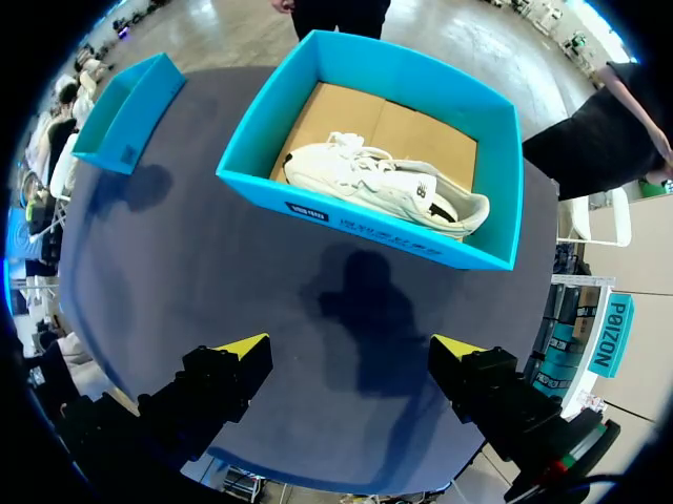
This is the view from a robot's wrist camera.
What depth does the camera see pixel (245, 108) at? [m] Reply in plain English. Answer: Seen from the camera, pixel (245, 108) lies at a depth of 0.337 m.
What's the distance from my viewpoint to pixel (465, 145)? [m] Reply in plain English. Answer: Pixel (465, 145) has a depth from the camera of 0.365 m.
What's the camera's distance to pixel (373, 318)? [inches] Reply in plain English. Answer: The camera sees pixel (373, 318) at a depth of 13.7 in.
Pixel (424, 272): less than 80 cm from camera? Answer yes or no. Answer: Yes.
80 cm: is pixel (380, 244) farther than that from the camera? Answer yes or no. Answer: No.
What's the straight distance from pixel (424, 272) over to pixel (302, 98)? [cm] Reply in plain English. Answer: A straight line from pixel (424, 272) to pixel (302, 98) would be 38.1 cm long.
